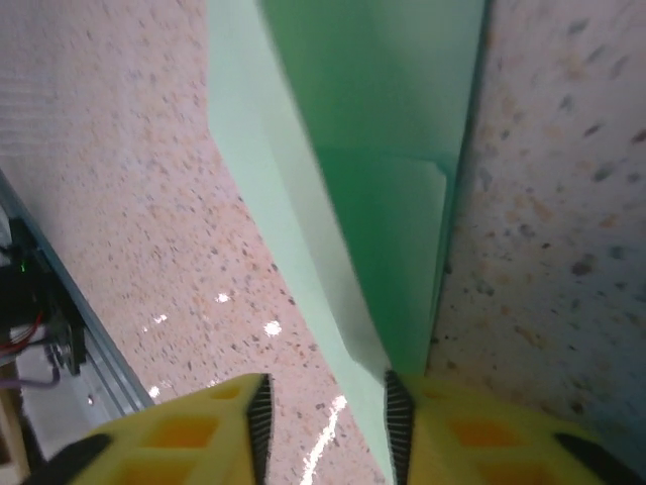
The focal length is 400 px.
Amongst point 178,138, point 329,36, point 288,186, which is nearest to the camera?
point 329,36

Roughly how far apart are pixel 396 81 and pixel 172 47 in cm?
10.4

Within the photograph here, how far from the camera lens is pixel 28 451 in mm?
1382

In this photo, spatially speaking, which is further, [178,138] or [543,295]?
[178,138]

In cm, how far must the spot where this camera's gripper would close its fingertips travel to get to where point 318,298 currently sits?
3.2

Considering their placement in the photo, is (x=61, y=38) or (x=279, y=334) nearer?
(x=279, y=334)

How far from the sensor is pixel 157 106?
0.541 ft

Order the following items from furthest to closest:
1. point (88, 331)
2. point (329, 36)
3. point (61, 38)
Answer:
point (88, 331), point (61, 38), point (329, 36)

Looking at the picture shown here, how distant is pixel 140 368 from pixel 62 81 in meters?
0.187

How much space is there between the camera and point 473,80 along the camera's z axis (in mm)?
76

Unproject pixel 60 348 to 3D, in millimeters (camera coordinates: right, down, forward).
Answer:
(-250, 96, 370)

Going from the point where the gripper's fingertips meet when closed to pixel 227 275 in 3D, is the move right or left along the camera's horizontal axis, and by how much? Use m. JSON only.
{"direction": "left", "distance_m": 0.039}

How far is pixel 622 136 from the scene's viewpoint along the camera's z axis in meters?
0.062

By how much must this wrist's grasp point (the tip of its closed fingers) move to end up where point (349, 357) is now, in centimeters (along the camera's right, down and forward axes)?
(0.6, -0.2, 2.2)

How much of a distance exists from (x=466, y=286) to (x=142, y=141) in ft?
0.527

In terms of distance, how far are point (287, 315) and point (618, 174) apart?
97 mm

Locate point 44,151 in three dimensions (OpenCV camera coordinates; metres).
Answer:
(-0.220, -0.075, 0.307)

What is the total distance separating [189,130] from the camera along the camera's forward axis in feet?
0.497

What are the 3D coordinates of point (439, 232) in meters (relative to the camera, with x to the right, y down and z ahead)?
(0.025, -0.003, 0.085)

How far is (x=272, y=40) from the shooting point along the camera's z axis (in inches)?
4.36

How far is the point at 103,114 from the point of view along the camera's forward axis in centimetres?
20.8

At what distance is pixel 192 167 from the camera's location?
0.155m

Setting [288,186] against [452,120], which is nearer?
[452,120]

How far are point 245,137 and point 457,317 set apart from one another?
0.085 meters

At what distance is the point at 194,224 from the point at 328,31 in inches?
3.82

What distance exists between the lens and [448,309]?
3.52 inches

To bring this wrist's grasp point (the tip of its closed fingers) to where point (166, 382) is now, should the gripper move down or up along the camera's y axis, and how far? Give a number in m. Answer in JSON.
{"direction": "down", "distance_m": 0.042}
